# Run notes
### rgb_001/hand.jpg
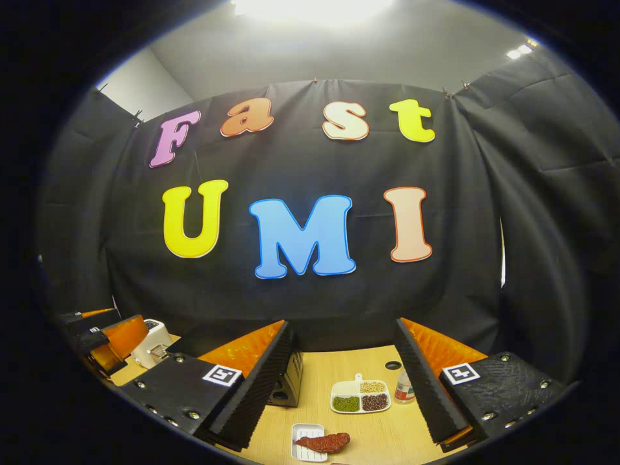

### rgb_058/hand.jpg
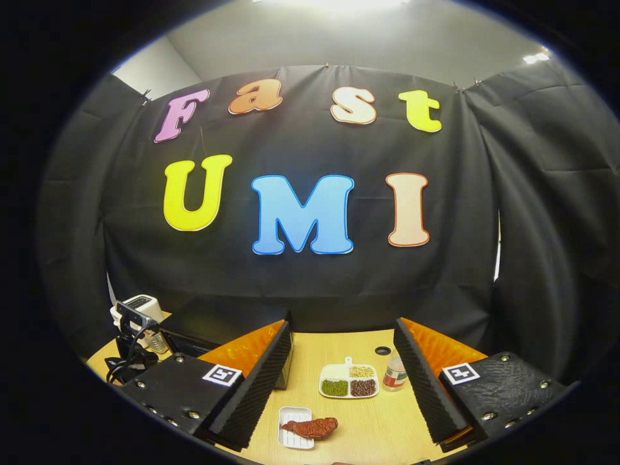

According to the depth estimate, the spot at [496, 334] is 49.9 cm from the camera.
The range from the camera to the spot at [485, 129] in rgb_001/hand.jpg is 59.1 cm.
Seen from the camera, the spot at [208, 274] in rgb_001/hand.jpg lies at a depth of 68.4 cm.
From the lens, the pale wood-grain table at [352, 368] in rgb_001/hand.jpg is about 52.0 cm away.
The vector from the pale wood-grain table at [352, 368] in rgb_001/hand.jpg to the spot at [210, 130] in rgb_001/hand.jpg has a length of 117.0 cm.
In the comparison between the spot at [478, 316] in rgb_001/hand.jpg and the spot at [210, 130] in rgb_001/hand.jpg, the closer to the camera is the spot at [478, 316] in rgb_001/hand.jpg.
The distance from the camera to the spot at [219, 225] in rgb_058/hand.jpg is 69.0 cm.
